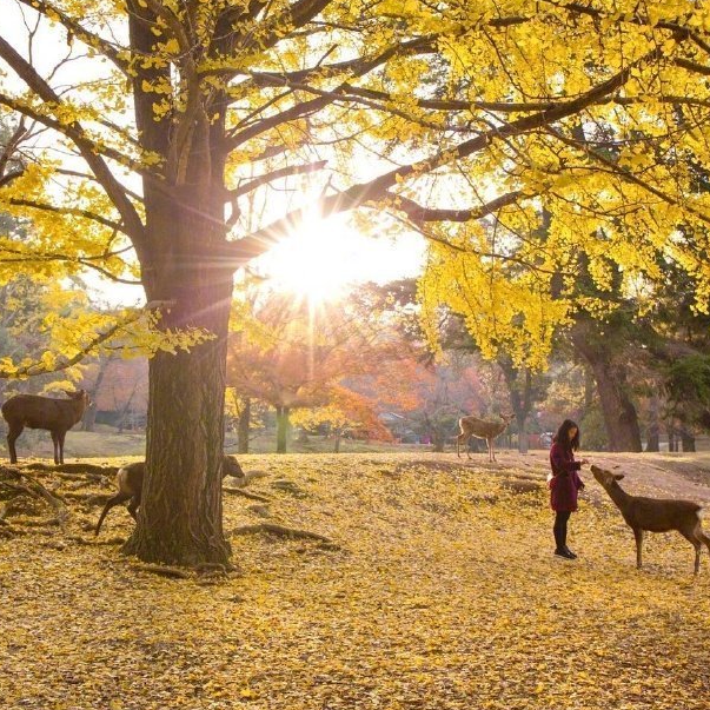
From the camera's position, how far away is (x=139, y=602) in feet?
20.1

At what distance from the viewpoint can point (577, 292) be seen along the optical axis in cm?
2310

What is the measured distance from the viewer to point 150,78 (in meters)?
7.69

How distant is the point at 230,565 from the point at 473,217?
437 cm

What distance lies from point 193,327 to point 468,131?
3.13m

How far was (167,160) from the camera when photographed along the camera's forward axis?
7265 mm

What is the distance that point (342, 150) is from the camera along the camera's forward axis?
30.2 ft

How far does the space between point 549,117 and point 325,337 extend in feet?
55.6

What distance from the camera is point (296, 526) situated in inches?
387

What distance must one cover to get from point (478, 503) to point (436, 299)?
15.7 ft

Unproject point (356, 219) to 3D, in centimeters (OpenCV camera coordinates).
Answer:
(1, -159, 888)

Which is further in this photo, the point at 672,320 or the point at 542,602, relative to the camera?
the point at 672,320

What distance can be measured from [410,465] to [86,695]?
1124 centimetres

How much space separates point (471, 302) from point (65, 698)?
261 inches

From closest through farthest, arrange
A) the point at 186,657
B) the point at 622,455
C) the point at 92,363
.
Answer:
the point at 186,657, the point at 622,455, the point at 92,363

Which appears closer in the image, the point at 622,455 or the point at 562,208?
the point at 562,208

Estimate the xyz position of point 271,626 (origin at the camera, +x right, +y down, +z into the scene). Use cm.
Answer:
(-62, 203, 565)

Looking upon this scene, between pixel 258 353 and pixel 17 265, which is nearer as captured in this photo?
pixel 17 265

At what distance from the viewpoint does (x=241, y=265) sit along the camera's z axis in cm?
792

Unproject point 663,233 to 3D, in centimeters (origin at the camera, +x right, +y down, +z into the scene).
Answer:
(324, -127, 799)

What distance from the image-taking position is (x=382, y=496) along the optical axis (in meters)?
12.6

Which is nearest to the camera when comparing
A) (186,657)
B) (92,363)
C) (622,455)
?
(186,657)

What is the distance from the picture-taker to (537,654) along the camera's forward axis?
5.20 meters
